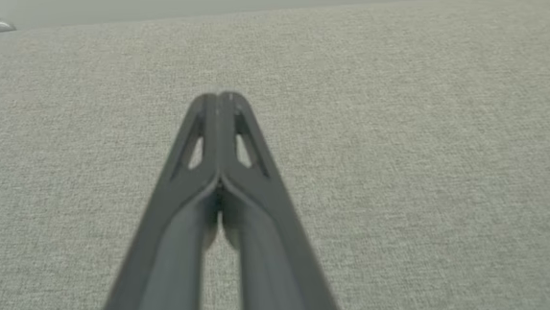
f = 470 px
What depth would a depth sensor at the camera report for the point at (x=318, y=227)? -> 261 millimeters.
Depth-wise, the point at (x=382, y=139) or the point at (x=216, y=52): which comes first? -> The point at (x=382, y=139).
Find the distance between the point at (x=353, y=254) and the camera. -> 251 millimeters.
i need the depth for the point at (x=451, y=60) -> 374 millimeters.
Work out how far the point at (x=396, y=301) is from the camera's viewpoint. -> 236 millimeters.
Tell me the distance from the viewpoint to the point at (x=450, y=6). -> 471 millimeters.
